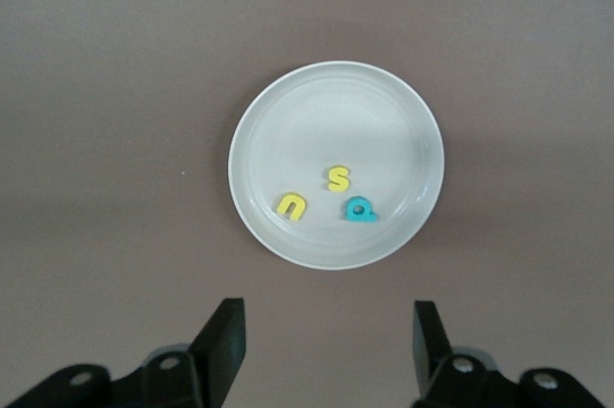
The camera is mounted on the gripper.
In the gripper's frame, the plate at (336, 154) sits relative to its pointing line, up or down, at 36 millimeters up.
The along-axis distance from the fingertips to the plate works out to 261 millimeters.
